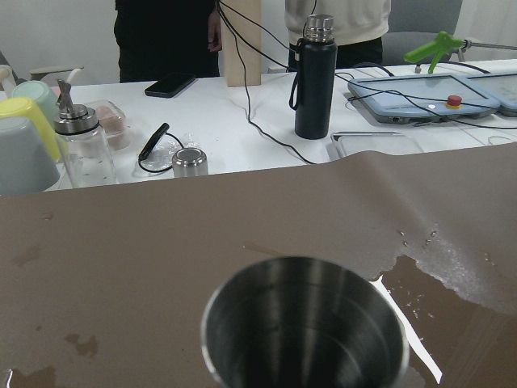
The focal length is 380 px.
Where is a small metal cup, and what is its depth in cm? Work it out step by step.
Location: (189, 161)
Edges: (173, 163), (206, 160)
Apparent size = sqrt((206 - 173)^2 + (163 - 160)^2) = 33 px
Actual size ≈ 5.2 cm
Distance = focal length * actual size / apparent size = 380 * 5.2 / 33 = 59.9 cm
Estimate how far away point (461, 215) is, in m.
0.40
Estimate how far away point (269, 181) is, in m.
0.45
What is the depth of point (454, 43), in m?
1.05
